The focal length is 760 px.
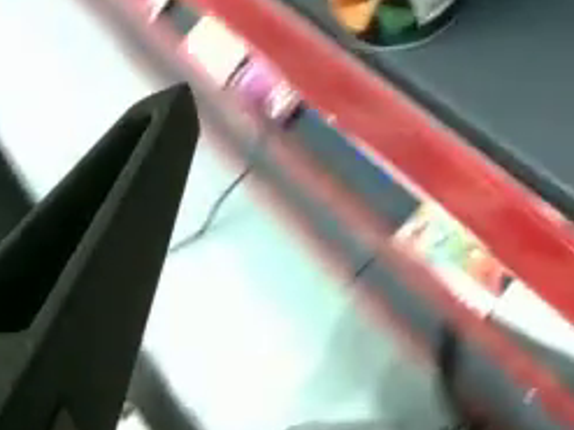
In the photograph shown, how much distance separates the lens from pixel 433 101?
0.31 m

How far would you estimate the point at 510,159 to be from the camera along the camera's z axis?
281 millimetres

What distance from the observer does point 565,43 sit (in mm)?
294

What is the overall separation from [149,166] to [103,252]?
17 mm

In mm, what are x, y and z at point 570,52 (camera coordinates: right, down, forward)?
(114, -66, 292)

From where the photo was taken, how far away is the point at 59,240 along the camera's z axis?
0.10m

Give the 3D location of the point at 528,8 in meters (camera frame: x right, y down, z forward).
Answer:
(0.103, -0.089, 0.310)

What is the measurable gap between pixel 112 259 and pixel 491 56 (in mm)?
242

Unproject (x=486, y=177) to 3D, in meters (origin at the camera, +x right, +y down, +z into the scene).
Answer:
(0.077, -0.014, 0.286)

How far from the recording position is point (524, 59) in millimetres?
299

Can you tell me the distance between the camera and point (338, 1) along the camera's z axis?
1.028 ft

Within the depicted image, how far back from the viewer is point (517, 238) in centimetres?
28.1

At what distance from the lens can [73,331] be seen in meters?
0.09

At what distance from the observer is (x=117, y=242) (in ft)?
0.33
